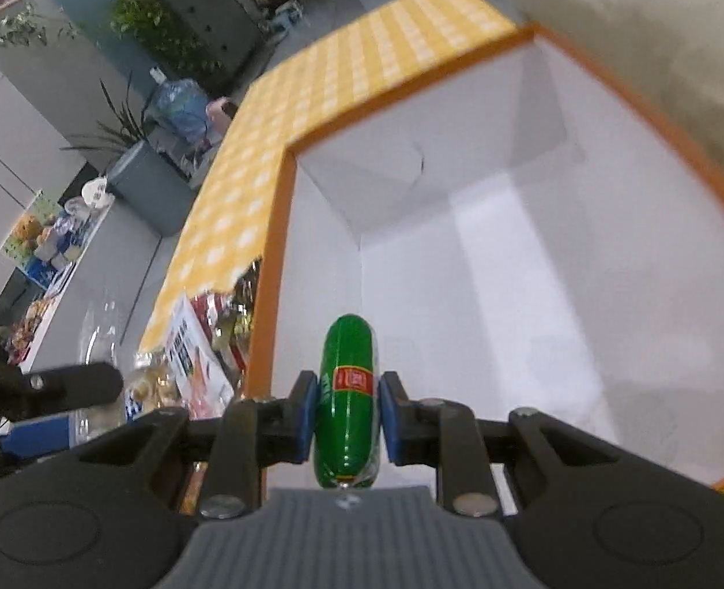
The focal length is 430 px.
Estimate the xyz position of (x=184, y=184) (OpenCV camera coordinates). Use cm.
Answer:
(-77.4, -47.5, 172.5)

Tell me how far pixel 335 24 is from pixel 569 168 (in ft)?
9.634

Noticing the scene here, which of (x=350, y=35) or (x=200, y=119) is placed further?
(x=200, y=119)

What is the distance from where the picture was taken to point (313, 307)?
27.5 cm

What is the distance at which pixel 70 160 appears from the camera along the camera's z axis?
1.680m

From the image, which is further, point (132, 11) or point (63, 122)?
point (132, 11)

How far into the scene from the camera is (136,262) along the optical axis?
5.412 feet

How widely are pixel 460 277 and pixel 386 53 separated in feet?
1.682

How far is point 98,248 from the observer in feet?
4.858

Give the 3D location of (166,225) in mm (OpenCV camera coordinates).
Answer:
(-846, -294, 1717)

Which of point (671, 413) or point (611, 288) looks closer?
point (671, 413)

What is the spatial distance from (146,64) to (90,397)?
9.681 feet

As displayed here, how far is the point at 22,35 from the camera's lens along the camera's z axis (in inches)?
56.44

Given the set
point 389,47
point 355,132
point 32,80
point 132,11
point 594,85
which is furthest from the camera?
point 132,11

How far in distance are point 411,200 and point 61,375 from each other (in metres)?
0.285

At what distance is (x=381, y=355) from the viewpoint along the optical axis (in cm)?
30.3

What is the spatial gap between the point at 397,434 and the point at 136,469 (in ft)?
0.178

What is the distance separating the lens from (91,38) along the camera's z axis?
1885 millimetres

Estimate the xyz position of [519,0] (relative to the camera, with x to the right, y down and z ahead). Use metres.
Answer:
(0.407, -0.736, 0.854)

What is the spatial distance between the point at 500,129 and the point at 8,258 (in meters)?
1.830

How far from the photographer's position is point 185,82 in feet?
7.425

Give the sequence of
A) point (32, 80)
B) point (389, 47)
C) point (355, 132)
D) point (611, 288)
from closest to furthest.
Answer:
point (611, 288)
point (355, 132)
point (389, 47)
point (32, 80)

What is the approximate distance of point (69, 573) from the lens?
36 millimetres
